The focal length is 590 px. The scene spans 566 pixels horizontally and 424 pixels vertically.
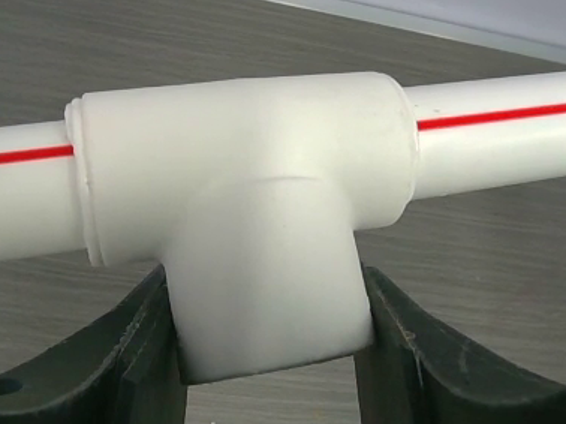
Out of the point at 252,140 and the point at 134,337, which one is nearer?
the point at 134,337

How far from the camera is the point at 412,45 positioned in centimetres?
63.2

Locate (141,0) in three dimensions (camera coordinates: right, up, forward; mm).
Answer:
(-142, 212, 585)

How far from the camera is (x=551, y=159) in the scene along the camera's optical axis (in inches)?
5.14

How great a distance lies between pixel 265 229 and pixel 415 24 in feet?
1.943

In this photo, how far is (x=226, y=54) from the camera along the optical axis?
1.910ft

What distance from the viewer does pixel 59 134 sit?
4.61 inches

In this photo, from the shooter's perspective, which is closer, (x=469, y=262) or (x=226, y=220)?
(x=226, y=220)

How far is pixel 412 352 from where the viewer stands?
0.289ft

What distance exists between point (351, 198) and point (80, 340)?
0.191 feet

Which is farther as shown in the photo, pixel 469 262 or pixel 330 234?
pixel 469 262

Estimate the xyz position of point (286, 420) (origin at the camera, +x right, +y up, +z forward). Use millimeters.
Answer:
(3, -167, 473)

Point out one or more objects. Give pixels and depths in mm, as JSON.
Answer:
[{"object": "tee socket", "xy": [255, 185], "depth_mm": 114}]

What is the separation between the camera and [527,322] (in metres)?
0.544

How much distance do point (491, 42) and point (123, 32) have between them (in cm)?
40.2

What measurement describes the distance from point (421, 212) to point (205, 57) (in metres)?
0.258

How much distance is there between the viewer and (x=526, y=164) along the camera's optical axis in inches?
5.09

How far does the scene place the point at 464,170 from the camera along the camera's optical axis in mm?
126
